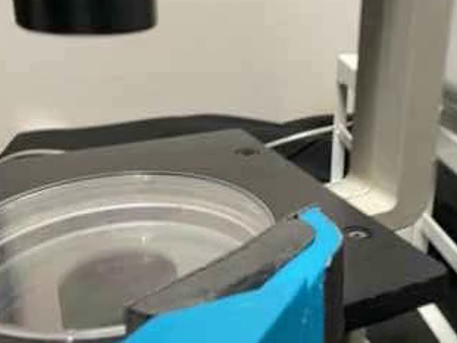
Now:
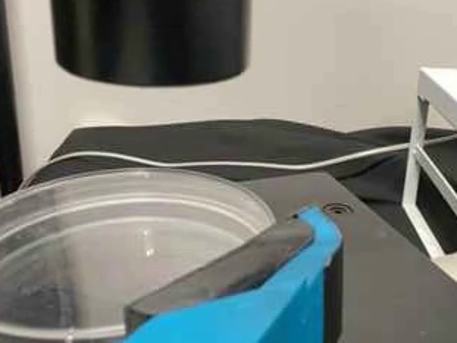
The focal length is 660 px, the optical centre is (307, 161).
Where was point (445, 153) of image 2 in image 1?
hidden
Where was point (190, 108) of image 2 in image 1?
[128, 106]
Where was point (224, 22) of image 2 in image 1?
out of view
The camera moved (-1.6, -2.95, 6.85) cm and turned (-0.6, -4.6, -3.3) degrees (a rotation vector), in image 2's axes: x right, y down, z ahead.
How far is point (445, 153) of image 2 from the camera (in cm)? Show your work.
Same point in image 1: hidden, so can't triangulate
Estimated depth ≈ 76.8 cm
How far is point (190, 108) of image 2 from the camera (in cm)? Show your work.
Same point in image 1: (128, 106)
Lens distortion: small
With the camera's turn undone = (128, 106) rotated by (0.6, 4.6, 3.3) degrees = (187, 92)
Parallax in y = 92 - 108 = -16 px
Pixels from centre = 92 - 161 = -69 px
Depth = (focal length × move down - pixels from centre × move ahead) / parallax = (660 × (-2.95) - (-69) × 6.85) / (-16) = (-1947 - (-472.65)) / (-16) = -1474.35 / (-16) = 92.1 cm
